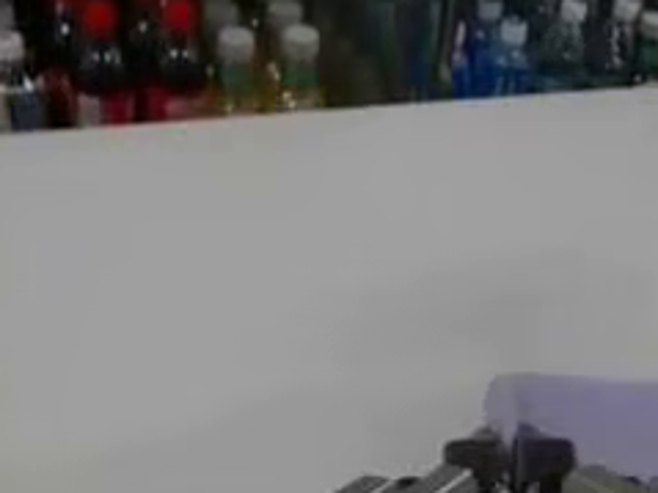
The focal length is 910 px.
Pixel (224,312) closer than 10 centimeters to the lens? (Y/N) N
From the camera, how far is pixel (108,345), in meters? 0.300
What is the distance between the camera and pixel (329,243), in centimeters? 35.1
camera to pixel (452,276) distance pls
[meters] 0.343
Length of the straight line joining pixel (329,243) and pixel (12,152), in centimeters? 13.2
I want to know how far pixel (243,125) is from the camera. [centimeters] 41.0
